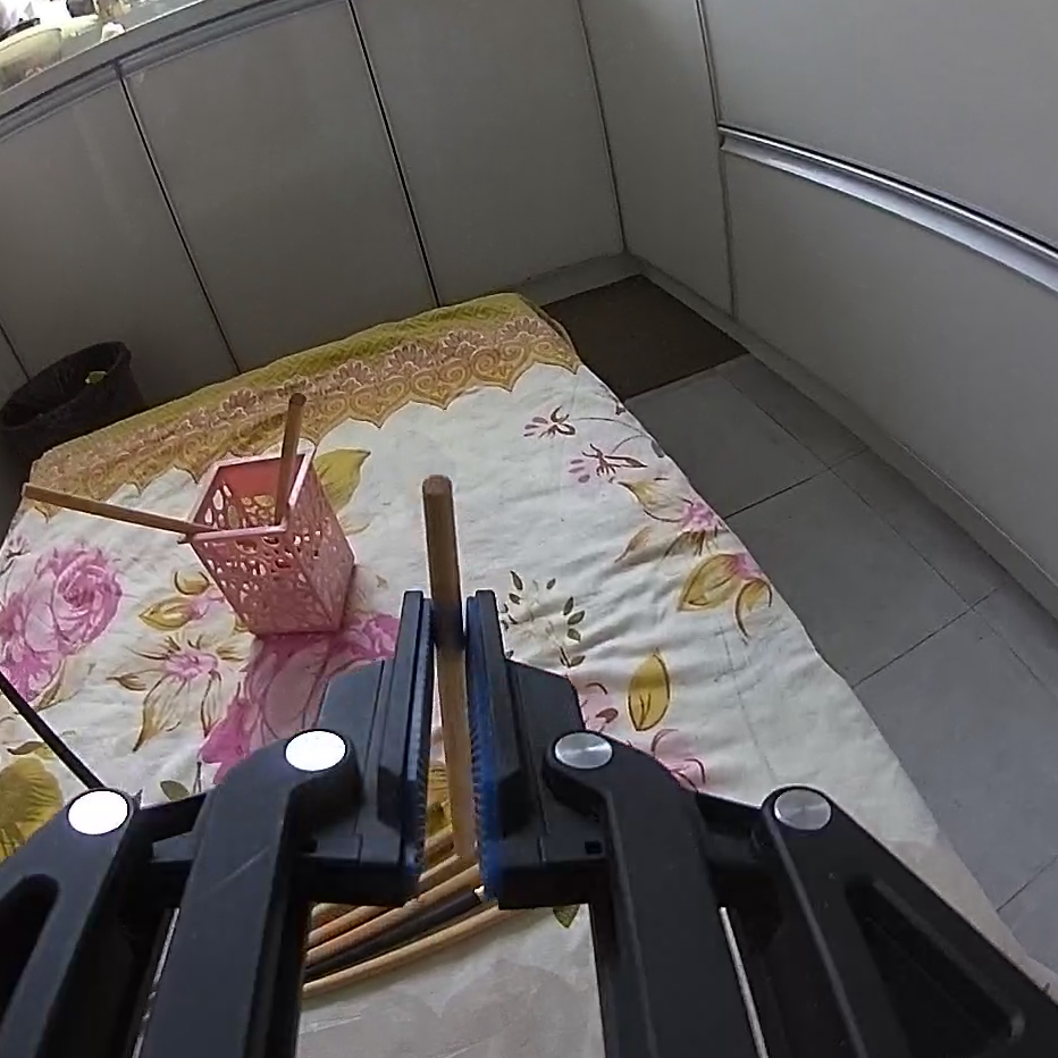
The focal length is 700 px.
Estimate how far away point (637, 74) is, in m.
1.005
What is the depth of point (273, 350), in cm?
127.6
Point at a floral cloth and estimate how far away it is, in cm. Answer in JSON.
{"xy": [622, 587], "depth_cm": 41.4}
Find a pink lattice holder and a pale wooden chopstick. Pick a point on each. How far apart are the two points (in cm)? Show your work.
Pink lattice holder: at (282, 582), depth: about 42.3 cm
Pale wooden chopstick: at (471, 925), depth: about 26.4 cm
Difference across the image: about 17.5 cm
Depth difference = 42.3 - 26.4 = 15.9 cm
Distance = sqrt(difference across the image^2 + depth difference^2) = sqrt(17.5^2 + 15.9^2) = 23.6 cm
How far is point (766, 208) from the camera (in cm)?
83.6
